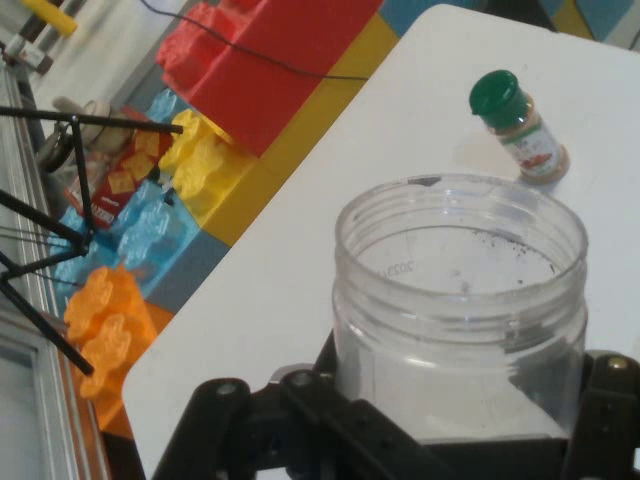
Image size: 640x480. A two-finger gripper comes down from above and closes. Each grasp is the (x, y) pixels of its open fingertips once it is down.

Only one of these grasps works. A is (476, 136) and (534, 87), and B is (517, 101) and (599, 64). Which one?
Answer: A

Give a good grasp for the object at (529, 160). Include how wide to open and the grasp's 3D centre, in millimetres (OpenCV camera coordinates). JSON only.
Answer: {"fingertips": [[474, 140], [545, 90]], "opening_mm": 58, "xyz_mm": [135, -89, 444]}

